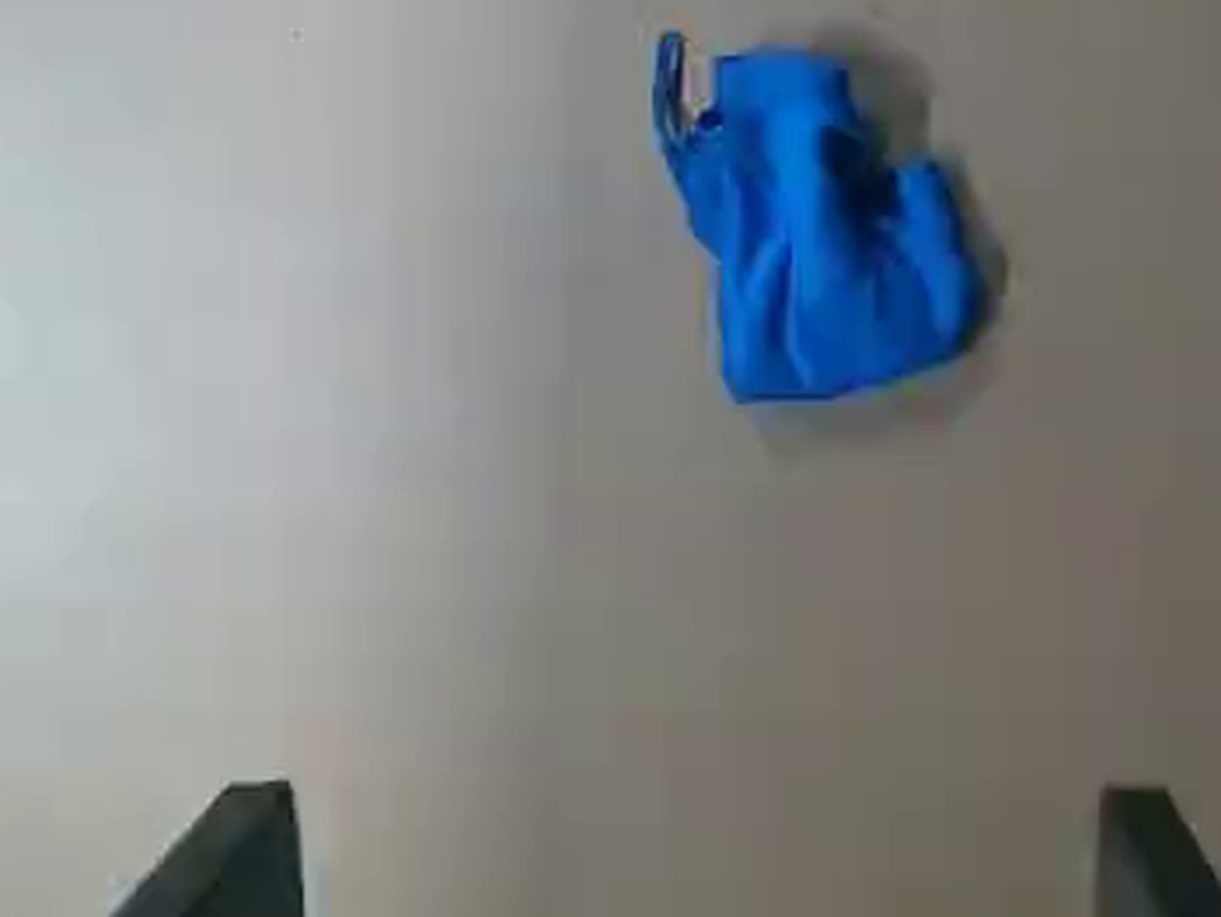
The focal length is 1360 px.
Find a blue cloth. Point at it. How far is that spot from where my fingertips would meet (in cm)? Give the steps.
Where the fingertips would meet: at (708, 800), depth: about 15.6 cm
Blue cloth: at (842, 266), depth: about 53.3 cm
Ahead = object depth - fingertip depth = 53.3 - 15.6 = 37.7 cm
Right of the fingertips: about 3.2 cm
Down from the fingertips: about -7.8 cm
Distance = sqrt(ahead^2 + right^2 + down^2) = sqrt(37.7^2 + 3.2^2 + (-7.8)^2) = 38.6 cm
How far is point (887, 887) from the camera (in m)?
0.616
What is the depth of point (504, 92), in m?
0.559
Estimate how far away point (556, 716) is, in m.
0.603
